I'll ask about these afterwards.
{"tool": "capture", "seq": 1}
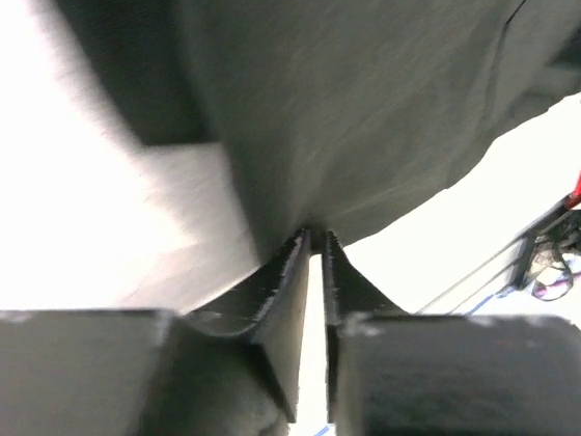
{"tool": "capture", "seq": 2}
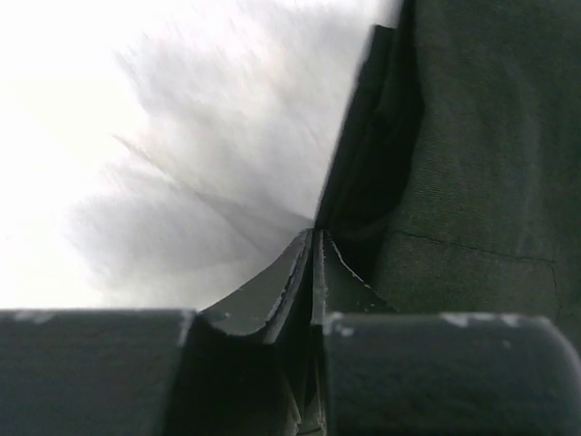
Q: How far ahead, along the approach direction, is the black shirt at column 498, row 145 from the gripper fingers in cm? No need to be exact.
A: 3 cm.
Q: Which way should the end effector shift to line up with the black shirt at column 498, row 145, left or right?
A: Right.
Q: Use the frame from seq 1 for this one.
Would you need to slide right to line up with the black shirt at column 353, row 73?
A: Yep.
